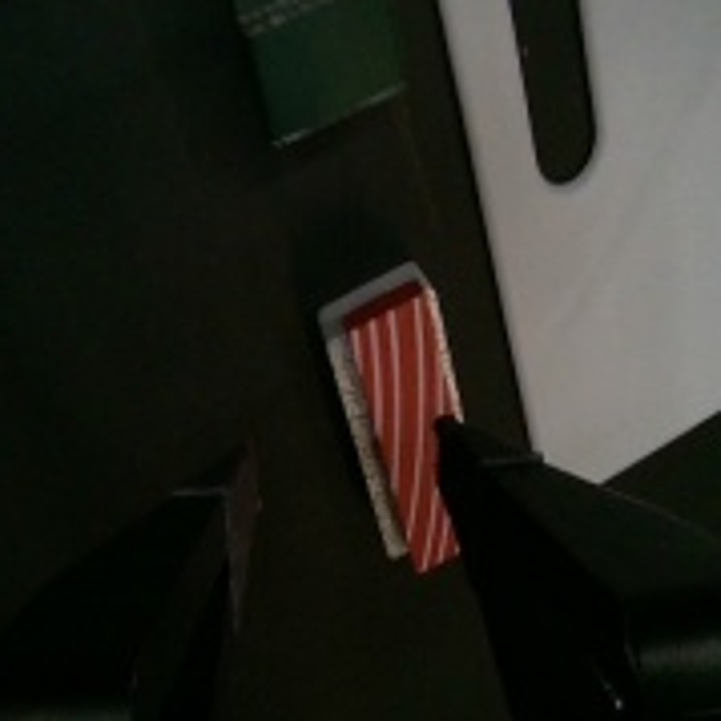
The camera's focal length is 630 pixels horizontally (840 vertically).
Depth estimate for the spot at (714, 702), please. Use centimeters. ~7 cm
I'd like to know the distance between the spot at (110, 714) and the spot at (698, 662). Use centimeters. ~7 cm
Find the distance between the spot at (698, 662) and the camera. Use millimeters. ~73 mm
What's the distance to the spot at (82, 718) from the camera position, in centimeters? ~7 cm
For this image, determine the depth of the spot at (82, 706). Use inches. ~3 in
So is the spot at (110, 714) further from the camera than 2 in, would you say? yep
